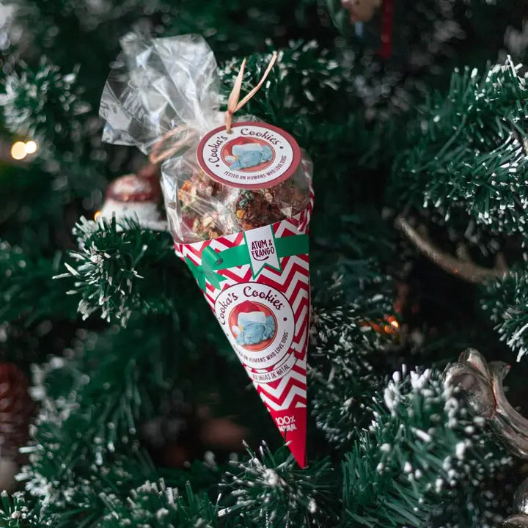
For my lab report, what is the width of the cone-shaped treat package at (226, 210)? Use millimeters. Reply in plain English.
To fit around the cone-shaped treat package at (226, 210), the fingers should spread 81 millimeters.
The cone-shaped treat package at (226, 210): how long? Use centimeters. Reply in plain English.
In the real world, the longest dimension of the cone-shaped treat package at (226, 210) is about 24.3 centimeters.
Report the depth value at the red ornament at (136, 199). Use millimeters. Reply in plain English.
The red ornament at (136, 199) has a depth from the camera of 536 millimeters.
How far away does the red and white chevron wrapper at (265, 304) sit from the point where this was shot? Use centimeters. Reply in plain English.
The estimated depth of the red and white chevron wrapper at (265, 304) from the camera is 45.8 centimeters.
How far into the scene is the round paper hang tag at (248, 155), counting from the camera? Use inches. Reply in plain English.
The depth of the round paper hang tag at (248, 155) is 18.1 inches.
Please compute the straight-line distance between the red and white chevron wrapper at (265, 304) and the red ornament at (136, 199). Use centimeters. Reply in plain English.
A string stretched from the red and white chevron wrapper at (265, 304) to the red ornament at (136, 199) would measure 12.7 centimeters.
